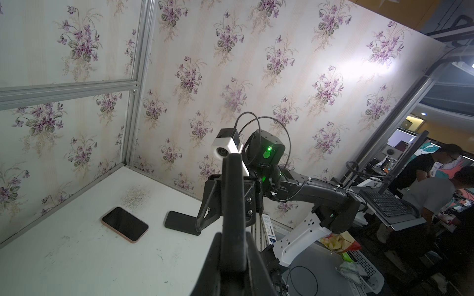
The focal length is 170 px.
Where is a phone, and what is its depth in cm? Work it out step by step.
Location: (119, 220)
Edges: (108, 212), (142, 235)
Apparent span = √((142 − 108)² + (235 − 212)²) = 41 px
Physical span ≈ 15.3 cm
Depth = focal length × physical span ÷ apparent span = 170 × 15.3 ÷ 41 = 63.4 cm
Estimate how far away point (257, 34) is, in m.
0.650
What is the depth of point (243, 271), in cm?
6.5
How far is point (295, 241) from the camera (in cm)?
53.9
